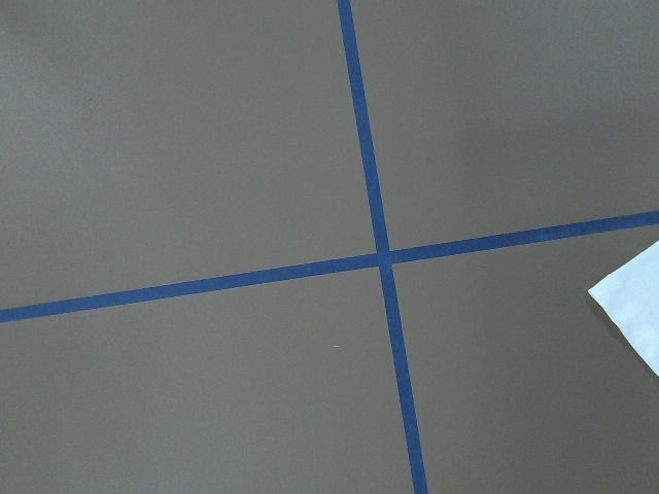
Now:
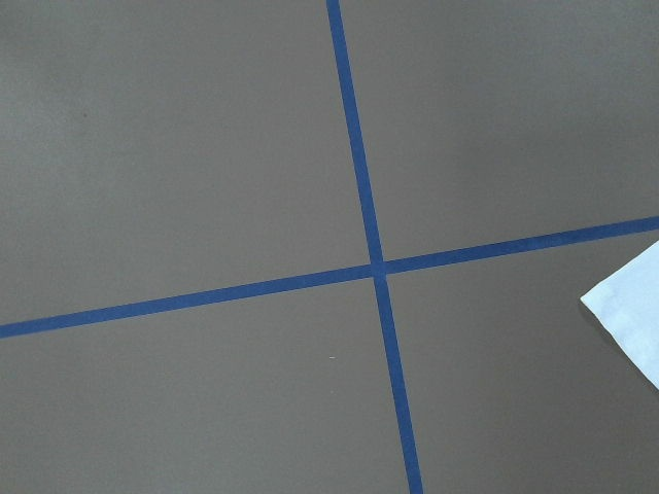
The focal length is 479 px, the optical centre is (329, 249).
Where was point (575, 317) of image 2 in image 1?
[582, 309]
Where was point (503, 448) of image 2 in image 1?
[507, 440]
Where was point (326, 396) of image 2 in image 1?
[330, 386]
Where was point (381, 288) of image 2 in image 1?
[387, 278]
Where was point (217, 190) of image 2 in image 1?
[223, 177]
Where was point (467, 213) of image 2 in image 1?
[475, 203]
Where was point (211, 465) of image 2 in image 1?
[213, 453]
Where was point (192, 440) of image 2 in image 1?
[194, 428]
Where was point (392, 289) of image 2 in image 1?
[398, 279]
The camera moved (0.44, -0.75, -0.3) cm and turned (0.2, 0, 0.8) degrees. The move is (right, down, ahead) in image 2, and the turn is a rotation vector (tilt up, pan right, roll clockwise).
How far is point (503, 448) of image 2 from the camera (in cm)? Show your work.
Same point in image 1: (507, 440)
Lens distortion: small
Corrected for the turn = (507, 440) rotated by (-0.2, 0, -0.8) degrees = (510, 439)
Parallax in y = 439 - 448 = -9 px, too small to triangulate
Depth ≈ 35.2 cm
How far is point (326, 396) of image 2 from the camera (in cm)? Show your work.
Same point in image 1: (330, 386)
Lens distortion: small
Corrected for the turn = (330, 386) rotated by (-0.2, 0, -0.8) degrees = (332, 388)
Parallax in y = 388 - 396 = -8 px, too small to triangulate
Depth ≈ 36.0 cm
